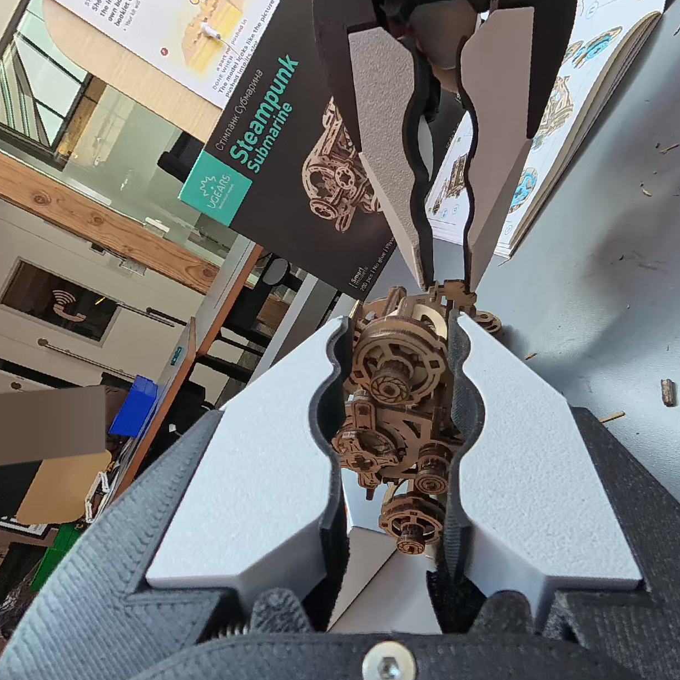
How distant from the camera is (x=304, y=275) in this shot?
232.1 cm

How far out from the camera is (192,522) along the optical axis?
0.243 ft

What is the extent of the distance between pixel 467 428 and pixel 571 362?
0.107m

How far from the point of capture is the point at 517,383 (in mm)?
95

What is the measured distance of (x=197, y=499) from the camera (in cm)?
7.8

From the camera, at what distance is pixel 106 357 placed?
456.5cm

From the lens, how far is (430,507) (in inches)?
5.91

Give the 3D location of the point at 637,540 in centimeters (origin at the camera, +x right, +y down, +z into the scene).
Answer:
(4.5, 3.1, 6.0)

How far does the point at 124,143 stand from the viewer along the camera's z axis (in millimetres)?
3948

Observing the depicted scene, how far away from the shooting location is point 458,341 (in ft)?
0.381

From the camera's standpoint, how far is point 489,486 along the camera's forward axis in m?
0.073

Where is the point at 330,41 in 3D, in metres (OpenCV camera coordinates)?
(-0.001, -0.112, 0.176)

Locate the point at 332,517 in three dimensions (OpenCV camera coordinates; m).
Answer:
(0.000, 0.029, 0.072)
